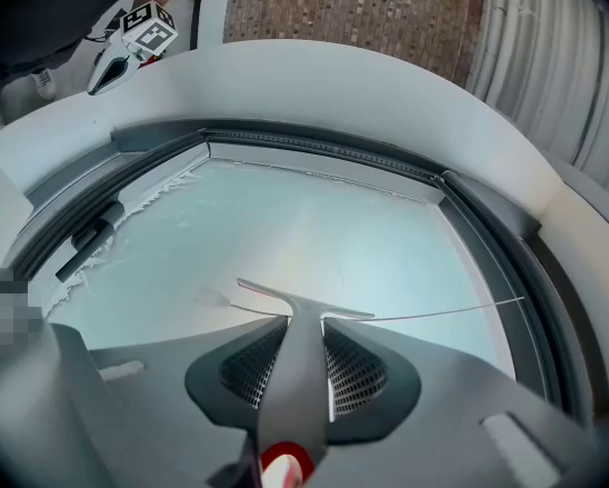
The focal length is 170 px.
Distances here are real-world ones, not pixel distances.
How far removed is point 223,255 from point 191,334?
0.112 meters

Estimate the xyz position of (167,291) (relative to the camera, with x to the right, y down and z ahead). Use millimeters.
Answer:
(-174, 62, 177)

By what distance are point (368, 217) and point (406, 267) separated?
0.132 m

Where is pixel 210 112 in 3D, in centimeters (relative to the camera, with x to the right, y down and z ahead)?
(-33.0, -44.8, 44.6)

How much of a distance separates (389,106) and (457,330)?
54.4cm

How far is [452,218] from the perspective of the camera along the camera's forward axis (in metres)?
0.354

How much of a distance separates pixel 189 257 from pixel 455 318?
1.313 feet

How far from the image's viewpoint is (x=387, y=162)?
39.6cm

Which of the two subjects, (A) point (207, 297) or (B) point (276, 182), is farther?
(B) point (276, 182)

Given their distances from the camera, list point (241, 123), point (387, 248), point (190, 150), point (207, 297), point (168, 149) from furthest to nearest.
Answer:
point (241, 123), point (190, 150), point (168, 149), point (387, 248), point (207, 297)

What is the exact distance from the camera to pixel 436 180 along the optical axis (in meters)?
0.371

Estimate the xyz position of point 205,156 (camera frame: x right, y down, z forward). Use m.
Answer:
(-0.316, -0.273, 0.449)

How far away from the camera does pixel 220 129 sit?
42.2 centimetres

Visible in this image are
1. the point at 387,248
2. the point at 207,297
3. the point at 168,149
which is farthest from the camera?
the point at 168,149

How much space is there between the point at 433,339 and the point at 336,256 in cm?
17.9

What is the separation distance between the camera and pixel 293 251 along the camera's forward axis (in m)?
0.248

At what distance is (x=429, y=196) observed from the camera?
415 mm

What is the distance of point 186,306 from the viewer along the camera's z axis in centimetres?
17.1

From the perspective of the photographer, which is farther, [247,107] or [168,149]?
[247,107]

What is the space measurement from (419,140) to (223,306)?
0.624m

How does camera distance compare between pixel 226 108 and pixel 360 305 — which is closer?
pixel 360 305

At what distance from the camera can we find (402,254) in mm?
271

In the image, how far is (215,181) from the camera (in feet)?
1.208
